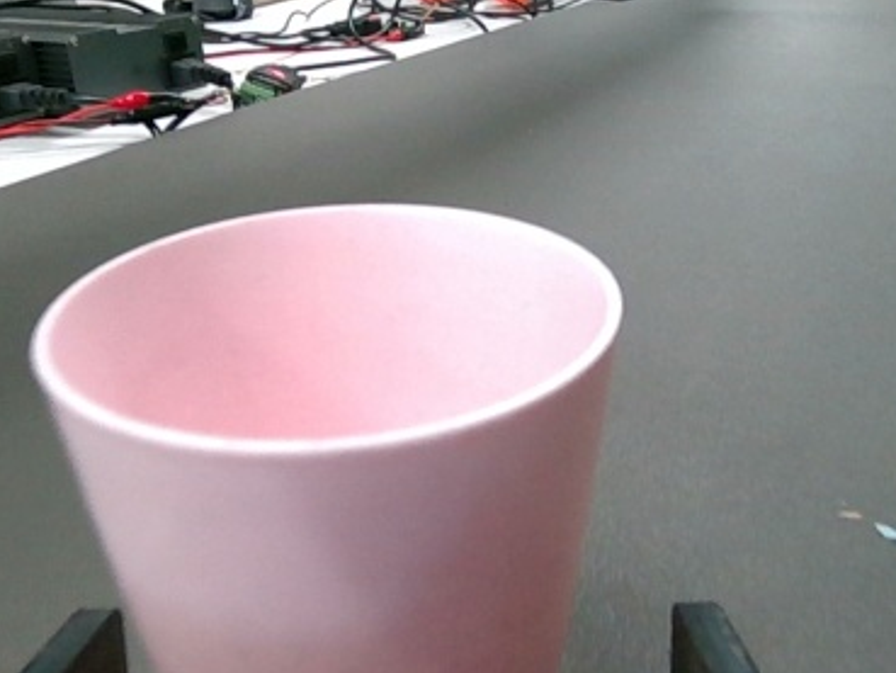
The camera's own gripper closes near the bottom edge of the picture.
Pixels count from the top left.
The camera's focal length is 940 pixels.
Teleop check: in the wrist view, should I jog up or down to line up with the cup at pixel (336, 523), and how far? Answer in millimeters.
47 mm up.
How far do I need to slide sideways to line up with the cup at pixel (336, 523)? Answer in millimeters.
3 mm left.
